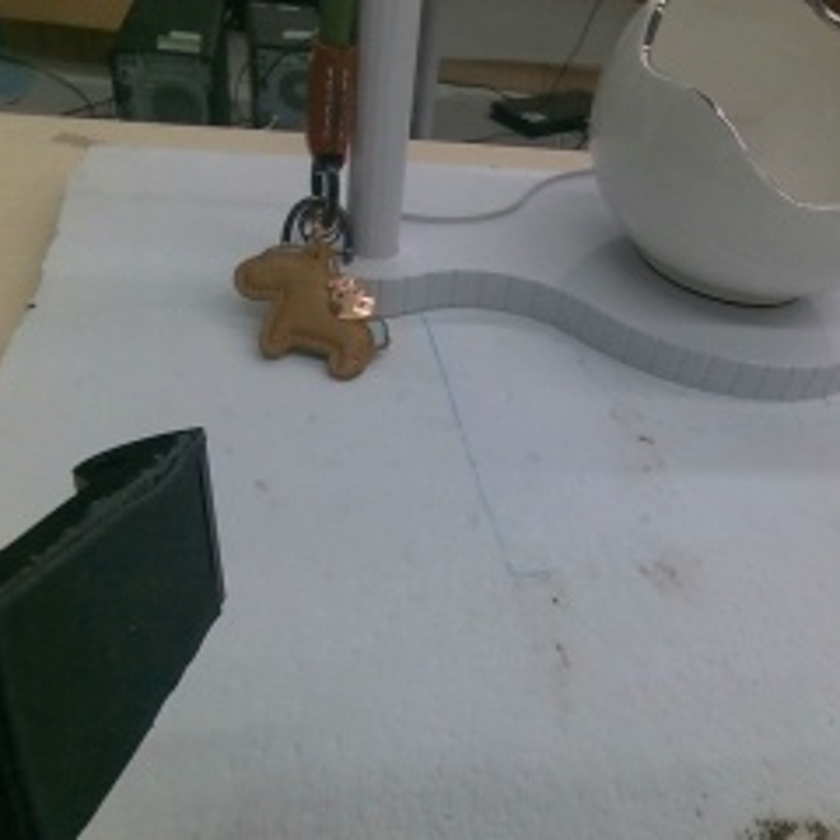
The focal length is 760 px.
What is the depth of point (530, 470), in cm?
23.0
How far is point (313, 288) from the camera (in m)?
0.26
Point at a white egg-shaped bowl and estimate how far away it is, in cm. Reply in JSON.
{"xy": [775, 145], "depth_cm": 33.6}
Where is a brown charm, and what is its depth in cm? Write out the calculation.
Location: (320, 306)
Edge pixels: (265, 330), (363, 292)
Apparent size = √((363 - 265)² + (330 - 292)²) = 105 px
True size ≈ 3.6 cm
Depth = focal length · true size / apparent size = 760 · 3.6 / 105 = 26.1 cm
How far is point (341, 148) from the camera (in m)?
0.25
